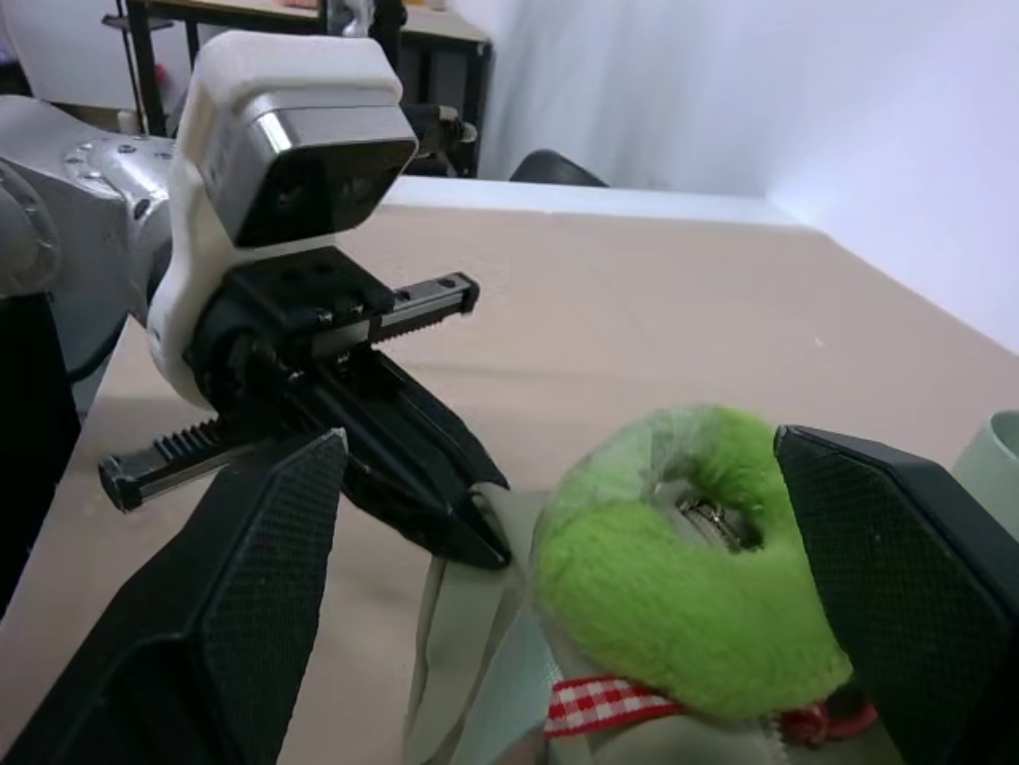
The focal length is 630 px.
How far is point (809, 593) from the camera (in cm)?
10.4
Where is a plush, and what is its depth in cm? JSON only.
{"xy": [723, 630], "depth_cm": 9.9}
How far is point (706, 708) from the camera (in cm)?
9.8
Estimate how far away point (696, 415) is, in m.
0.131
